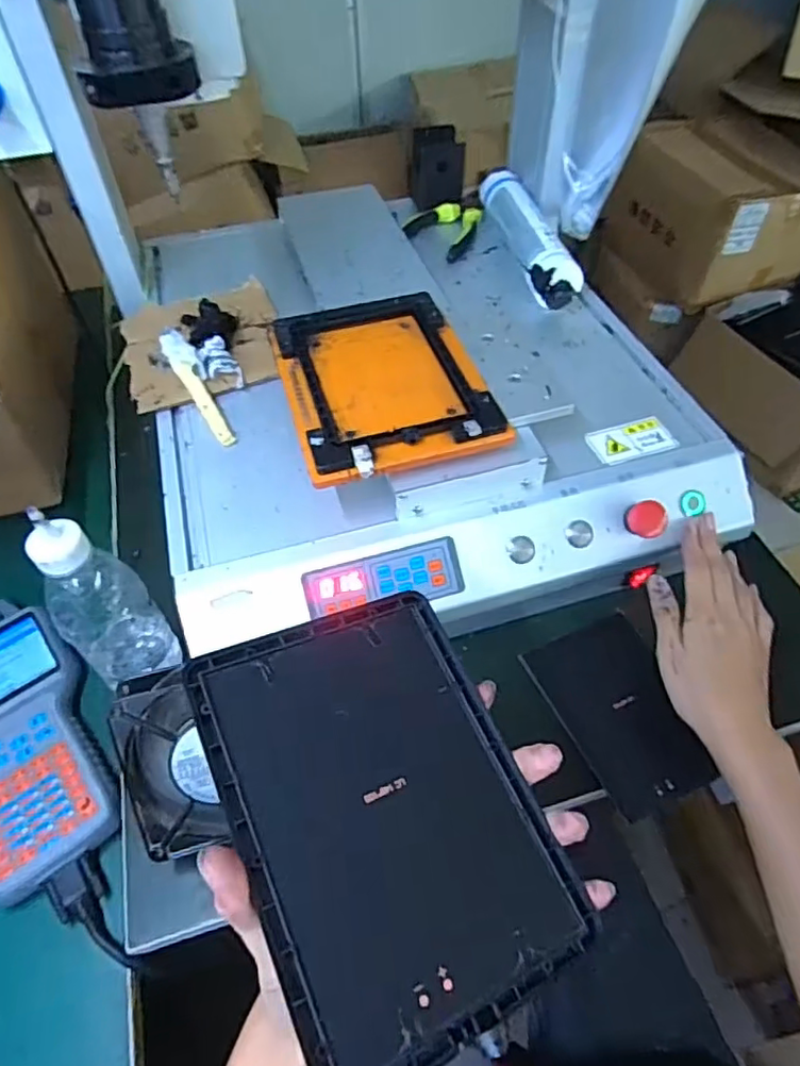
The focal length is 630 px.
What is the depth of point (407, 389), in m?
0.502
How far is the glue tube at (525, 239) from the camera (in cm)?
69.5
